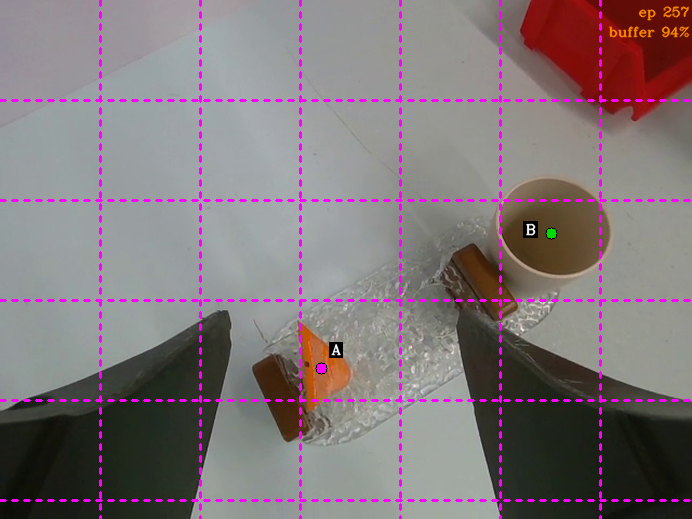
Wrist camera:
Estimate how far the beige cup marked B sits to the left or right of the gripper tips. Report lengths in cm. 17cm to the right
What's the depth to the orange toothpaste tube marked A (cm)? 24cm
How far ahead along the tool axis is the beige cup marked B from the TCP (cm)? 16cm
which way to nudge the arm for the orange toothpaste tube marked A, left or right left
